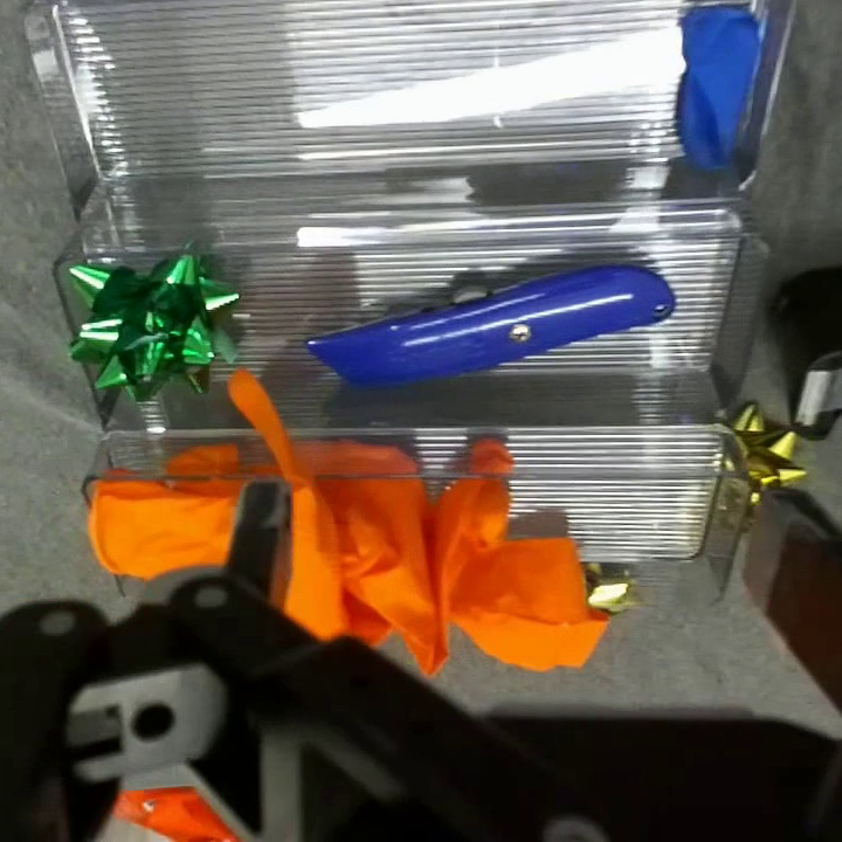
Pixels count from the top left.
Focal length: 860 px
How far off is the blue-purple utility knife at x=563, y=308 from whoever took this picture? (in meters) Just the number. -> 0.318
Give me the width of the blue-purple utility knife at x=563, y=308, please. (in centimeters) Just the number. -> 2.7
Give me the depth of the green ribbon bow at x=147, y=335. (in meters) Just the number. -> 0.326
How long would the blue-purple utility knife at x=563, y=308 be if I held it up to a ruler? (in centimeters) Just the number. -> 12.9
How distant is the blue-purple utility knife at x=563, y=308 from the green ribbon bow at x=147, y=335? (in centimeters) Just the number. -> 15.6
